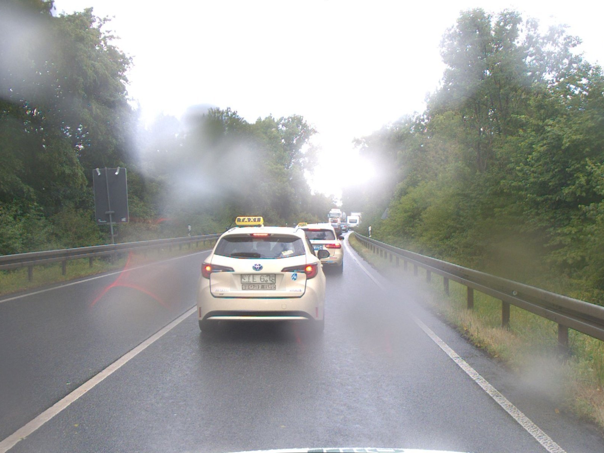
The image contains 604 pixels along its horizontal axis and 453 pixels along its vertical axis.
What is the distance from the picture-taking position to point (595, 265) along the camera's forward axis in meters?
12.5

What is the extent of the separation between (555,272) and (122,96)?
21.3 meters

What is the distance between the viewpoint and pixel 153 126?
45667 millimetres

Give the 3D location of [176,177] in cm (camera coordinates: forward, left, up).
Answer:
(4689, 959, 358)

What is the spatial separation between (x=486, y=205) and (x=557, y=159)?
24.4ft

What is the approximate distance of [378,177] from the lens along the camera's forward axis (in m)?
60.4

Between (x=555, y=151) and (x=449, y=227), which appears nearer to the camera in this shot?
(x=555, y=151)

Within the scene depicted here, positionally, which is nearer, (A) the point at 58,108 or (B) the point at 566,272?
(B) the point at 566,272

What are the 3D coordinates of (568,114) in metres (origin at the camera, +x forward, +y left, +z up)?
(17.06, -7.58, 3.02)

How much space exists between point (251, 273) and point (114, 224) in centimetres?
1716

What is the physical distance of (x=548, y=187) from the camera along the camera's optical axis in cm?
1604

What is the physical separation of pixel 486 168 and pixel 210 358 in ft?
69.9

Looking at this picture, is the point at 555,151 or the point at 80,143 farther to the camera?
the point at 80,143

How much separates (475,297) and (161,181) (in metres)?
35.1

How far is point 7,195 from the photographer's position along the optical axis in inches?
846

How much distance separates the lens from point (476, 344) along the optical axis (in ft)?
25.9

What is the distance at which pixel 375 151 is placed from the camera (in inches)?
2344

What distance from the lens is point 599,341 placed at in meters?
6.10

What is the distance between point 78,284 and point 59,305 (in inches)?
148

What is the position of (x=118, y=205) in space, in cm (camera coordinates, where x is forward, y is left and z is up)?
(2354, 699, 77)

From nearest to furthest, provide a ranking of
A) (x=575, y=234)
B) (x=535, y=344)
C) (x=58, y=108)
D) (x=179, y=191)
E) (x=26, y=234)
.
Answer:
(x=535, y=344)
(x=575, y=234)
(x=26, y=234)
(x=58, y=108)
(x=179, y=191)

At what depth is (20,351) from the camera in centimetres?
743

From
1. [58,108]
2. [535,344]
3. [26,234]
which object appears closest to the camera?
[535,344]
